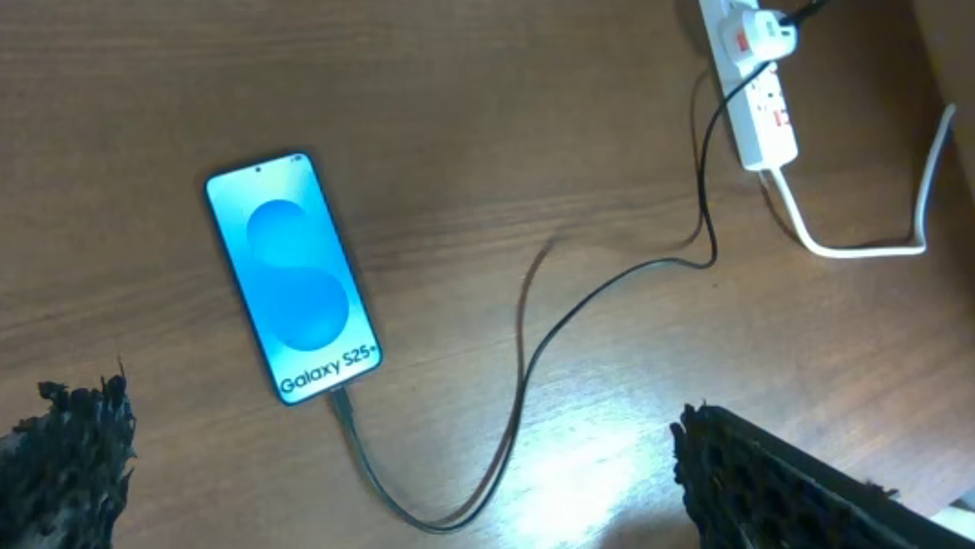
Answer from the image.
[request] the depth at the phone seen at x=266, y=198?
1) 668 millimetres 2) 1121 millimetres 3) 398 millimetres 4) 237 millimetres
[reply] 3
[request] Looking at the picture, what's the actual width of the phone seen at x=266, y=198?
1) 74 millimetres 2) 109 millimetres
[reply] 1
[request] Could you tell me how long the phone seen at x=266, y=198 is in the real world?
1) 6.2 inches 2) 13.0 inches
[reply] 1
